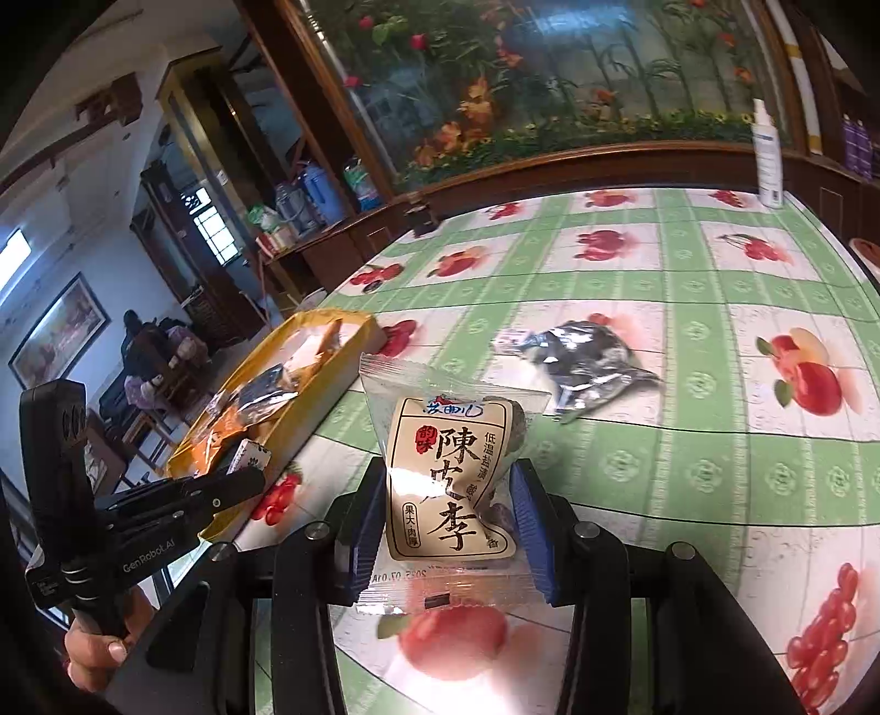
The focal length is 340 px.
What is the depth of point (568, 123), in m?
0.917
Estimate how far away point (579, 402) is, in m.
0.194
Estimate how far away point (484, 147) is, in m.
1.111
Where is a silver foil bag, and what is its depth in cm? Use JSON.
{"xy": [588, 363], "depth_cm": 20.2}
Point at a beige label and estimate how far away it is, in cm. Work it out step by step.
Pixel: (444, 452)
Edge pixels: (387, 479), (492, 479)
Apparent size = 492 − 387 = 105 px
Physical size ≈ 3.5 cm
Distance = focal length × physical size / apparent size = 340 × 3.5 / 105 = 11.3 cm
